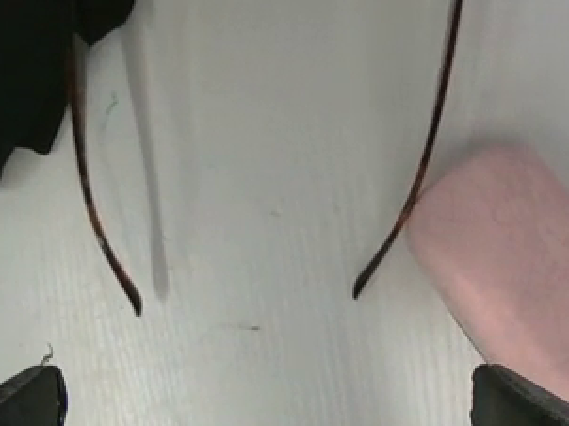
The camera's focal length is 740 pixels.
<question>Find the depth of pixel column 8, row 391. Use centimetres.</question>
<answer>12.2 cm.</answer>
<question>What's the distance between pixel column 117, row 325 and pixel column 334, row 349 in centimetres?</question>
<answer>9.6 cm.</answer>
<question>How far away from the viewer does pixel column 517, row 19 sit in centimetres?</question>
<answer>29.7 cm.</answer>
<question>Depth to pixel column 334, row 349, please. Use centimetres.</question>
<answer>31.2 cm.</answer>
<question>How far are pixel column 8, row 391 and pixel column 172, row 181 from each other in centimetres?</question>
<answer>19.8 cm.</answer>
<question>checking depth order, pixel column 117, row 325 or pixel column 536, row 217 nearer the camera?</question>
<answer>Pixel column 536, row 217.</answer>
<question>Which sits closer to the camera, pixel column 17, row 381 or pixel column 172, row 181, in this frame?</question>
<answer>Pixel column 17, row 381.</answer>
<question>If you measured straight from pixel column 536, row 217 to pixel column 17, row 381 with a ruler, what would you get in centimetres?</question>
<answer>20.0 cm.</answer>
